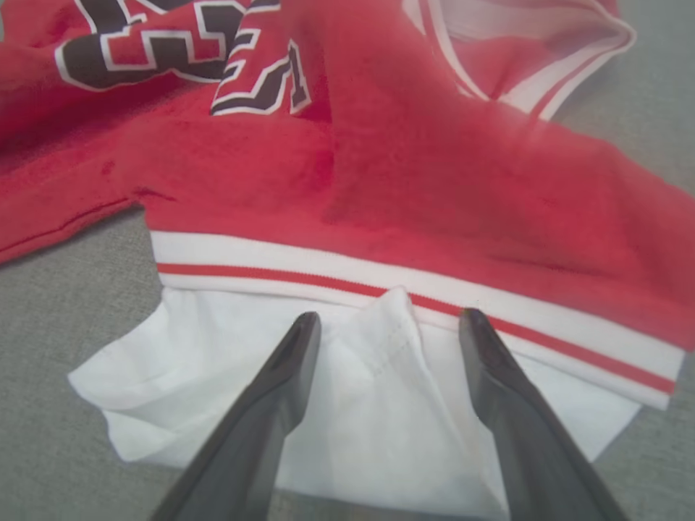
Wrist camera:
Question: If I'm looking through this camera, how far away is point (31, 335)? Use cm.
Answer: around 14.0 centimetres

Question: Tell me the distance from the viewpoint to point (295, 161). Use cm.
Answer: around 11.6 centimetres

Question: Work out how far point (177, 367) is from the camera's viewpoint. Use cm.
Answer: around 11.0 centimetres

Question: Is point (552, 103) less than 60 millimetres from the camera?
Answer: no

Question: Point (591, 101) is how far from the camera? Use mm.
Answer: around 132 millimetres

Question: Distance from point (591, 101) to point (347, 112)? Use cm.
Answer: around 10.6 centimetres

